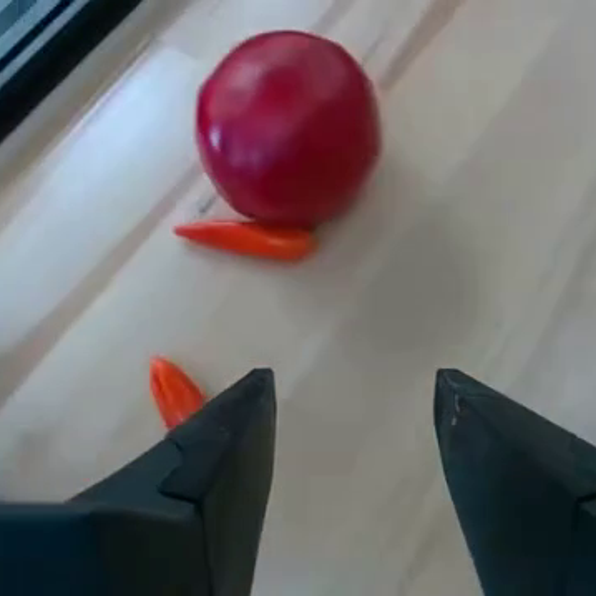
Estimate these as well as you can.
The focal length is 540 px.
> Give the lateral move that would center the gripper on the thin orange carrot. Measure in centimeters.
Should be 3.6 cm left.
> On which side, left or right, of the fingers is the red tomato?
It's left for the red tomato.
> What's the distance from my viewpoint to the red tomato (centimeters)?
Around 17.1 cm.
